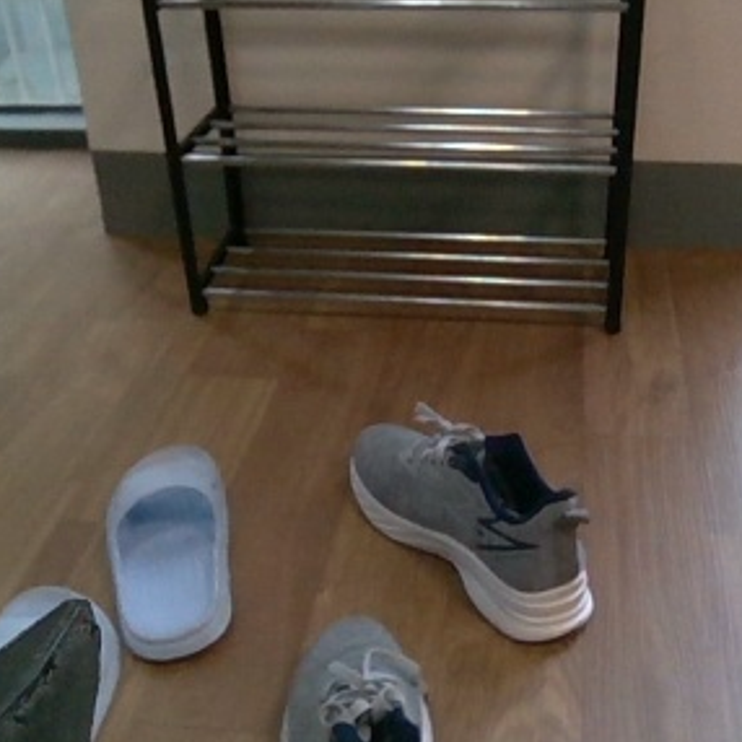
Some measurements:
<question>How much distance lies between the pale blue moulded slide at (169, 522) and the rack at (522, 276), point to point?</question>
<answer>~60.6 cm</answer>
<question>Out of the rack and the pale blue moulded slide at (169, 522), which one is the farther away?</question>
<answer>the rack</answer>
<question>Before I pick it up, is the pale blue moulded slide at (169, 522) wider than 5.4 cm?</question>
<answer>yes</answer>
